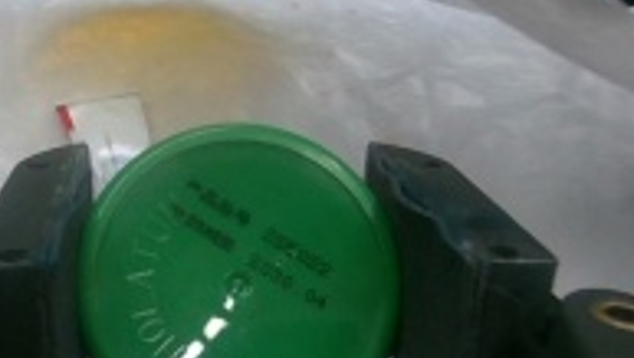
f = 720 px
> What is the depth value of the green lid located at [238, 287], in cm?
8.2 cm
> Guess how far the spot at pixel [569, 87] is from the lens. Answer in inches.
12.7 in
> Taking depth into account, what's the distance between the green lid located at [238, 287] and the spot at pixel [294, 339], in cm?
0.9 cm
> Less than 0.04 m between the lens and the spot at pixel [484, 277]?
no
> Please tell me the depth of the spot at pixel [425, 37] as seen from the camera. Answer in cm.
33.4 cm
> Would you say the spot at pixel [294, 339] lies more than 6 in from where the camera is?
no
